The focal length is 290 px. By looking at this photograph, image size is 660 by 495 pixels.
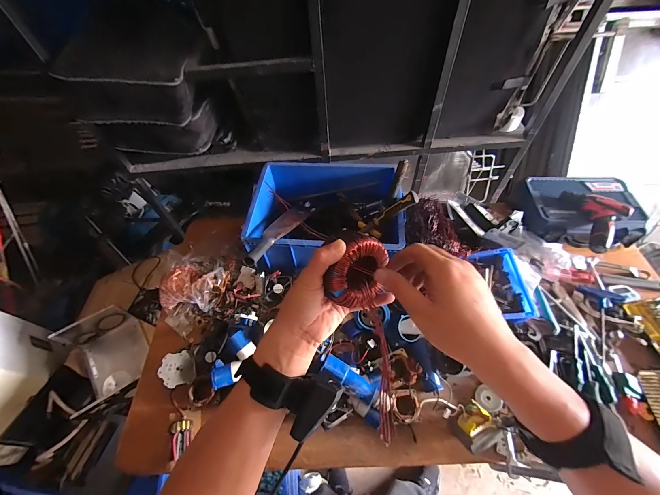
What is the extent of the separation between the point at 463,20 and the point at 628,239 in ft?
2.93

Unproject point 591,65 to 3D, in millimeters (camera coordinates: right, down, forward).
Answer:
(1281, -892, 1426)

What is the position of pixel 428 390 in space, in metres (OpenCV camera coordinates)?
(0.260, 0.379, 0.770)

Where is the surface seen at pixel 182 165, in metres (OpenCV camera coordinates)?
(-0.569, -0.315, 1.125)

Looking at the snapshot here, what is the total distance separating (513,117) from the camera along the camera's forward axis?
42.39 inches

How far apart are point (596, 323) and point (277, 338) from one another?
99.9 centimetres

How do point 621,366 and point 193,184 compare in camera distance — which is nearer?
point 621,366

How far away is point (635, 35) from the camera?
1.47 metres

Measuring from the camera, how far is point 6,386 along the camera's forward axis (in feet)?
2.91

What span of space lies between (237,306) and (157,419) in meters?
0.34

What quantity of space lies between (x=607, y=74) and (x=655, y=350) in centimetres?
135.3

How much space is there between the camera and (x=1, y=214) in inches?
46.29

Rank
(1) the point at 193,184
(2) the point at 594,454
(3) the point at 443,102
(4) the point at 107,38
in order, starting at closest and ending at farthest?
(2) the point at 594,454 < (4) the point at 107,38 < (3) the point at 443,102 < (1) the point at 193,184

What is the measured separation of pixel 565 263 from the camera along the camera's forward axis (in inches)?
37.03

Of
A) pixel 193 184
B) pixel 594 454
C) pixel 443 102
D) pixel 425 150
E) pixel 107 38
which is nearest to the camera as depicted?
pixel 594 454

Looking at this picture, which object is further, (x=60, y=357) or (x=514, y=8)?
(x=60, y=357)

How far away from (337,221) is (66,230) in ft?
4.71

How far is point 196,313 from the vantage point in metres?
0.93

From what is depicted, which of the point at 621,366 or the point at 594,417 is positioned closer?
the point at 594,417

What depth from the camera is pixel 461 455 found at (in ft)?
2.35

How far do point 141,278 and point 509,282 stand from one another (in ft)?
4.76

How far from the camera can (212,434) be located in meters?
0.30

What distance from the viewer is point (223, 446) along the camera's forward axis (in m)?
0.29
